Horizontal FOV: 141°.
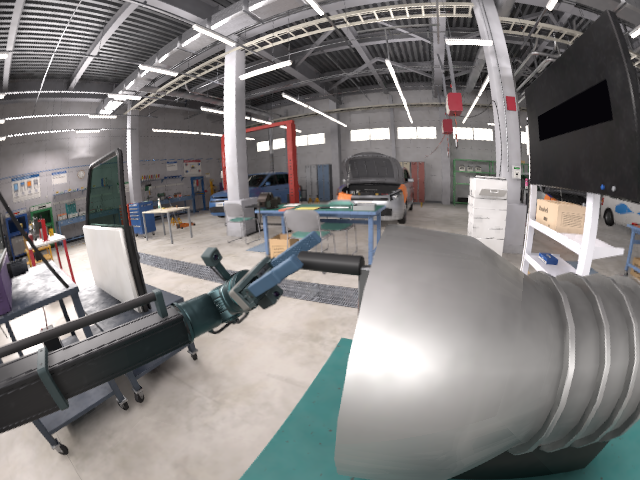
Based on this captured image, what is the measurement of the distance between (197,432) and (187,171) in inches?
484.98

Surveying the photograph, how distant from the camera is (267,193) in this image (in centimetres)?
344.5

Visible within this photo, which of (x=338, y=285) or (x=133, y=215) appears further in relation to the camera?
(x=133, y=215)

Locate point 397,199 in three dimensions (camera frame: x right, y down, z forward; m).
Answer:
(1.686, -0.881, 5.460)

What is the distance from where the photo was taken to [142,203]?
19.007 feet

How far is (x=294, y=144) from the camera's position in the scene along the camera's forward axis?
8.403 metres

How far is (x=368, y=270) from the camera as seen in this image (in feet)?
0.964

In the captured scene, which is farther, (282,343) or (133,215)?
(133,215)

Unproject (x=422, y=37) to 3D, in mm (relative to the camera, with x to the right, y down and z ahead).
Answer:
(2611, -5158, 4873)

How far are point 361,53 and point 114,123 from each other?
365.23 inches

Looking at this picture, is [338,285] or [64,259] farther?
[64,259]

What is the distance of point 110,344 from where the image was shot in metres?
0.265

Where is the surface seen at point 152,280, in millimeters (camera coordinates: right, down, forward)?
(-2296, 555, 3038)

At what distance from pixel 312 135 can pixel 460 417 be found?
13.228 metres

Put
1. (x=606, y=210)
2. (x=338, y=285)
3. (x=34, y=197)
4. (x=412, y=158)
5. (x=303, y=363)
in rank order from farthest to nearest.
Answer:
(x=412, y=158)
(x=606, y=210)
(x=34, y=197)
(x=338, y=285)
(x=303, y=363)

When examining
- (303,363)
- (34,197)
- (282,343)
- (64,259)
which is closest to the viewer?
(303,363)

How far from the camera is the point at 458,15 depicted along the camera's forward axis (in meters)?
3.066

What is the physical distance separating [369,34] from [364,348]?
26.509ft

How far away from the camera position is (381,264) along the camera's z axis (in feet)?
0.706

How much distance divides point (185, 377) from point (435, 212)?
821.3 centimetres

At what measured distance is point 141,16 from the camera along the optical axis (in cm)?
329.6

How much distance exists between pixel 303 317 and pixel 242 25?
4.980 metres

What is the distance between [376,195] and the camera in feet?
18.503
